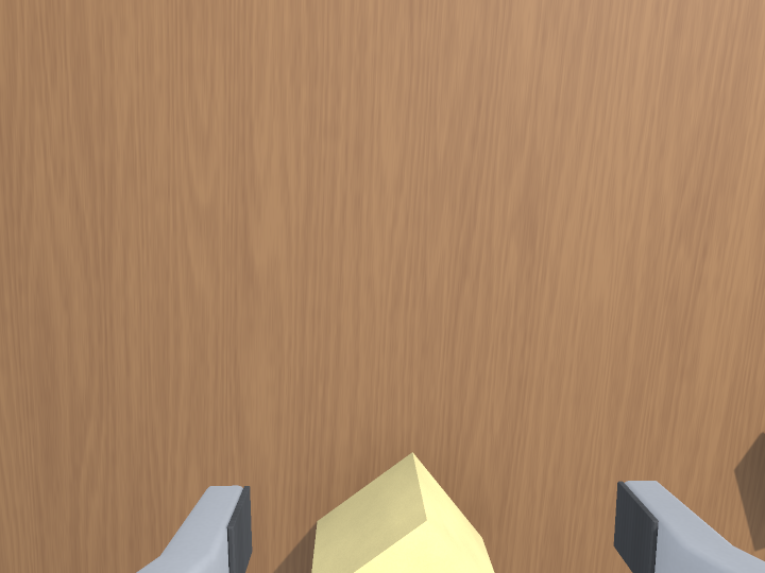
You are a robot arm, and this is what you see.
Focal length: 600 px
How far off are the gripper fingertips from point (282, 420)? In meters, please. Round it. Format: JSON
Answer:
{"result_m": 0.18}
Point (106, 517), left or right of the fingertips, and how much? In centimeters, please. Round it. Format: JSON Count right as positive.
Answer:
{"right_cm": -15}
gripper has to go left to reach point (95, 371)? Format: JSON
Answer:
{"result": true}
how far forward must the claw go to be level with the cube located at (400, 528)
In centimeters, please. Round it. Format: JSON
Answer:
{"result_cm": 12}
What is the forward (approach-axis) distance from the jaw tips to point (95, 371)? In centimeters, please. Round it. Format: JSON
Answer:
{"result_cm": 17}
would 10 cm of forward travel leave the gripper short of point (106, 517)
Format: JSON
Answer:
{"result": true}
